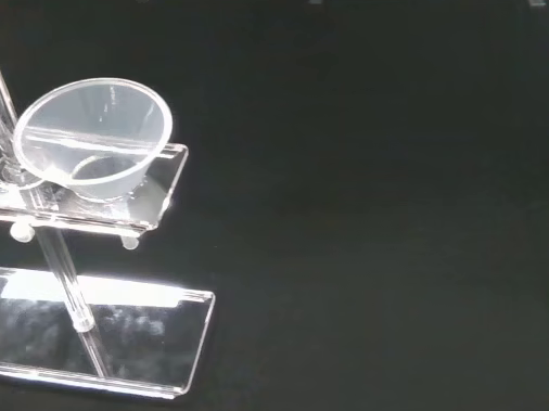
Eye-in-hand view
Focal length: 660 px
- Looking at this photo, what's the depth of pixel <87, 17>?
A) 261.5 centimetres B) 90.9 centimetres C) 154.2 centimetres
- B)
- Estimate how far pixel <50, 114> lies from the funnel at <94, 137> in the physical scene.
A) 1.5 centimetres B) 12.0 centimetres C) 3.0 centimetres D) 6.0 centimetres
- C)
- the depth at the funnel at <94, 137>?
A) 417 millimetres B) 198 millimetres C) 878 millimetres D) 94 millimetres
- A)
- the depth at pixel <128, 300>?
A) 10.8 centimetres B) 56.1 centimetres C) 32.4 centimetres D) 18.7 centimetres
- B)
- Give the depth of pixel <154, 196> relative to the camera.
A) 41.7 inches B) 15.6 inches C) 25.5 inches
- B)
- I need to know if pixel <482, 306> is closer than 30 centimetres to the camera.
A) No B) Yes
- A)
